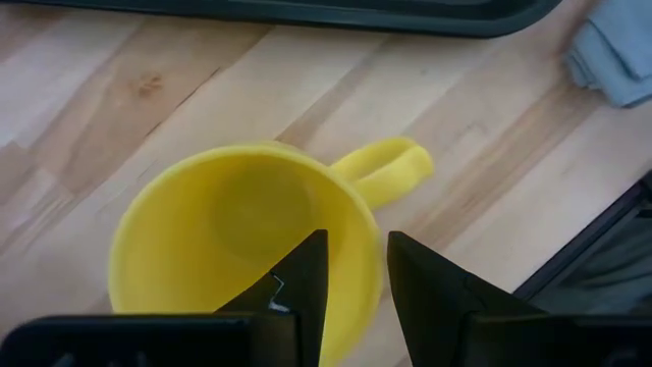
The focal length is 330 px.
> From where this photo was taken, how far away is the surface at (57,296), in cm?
20 centimeters
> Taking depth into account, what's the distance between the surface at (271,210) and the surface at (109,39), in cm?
12 centimeters
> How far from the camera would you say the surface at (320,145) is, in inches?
8 inches
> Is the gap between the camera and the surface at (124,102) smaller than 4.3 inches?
no
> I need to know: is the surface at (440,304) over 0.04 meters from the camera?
yes
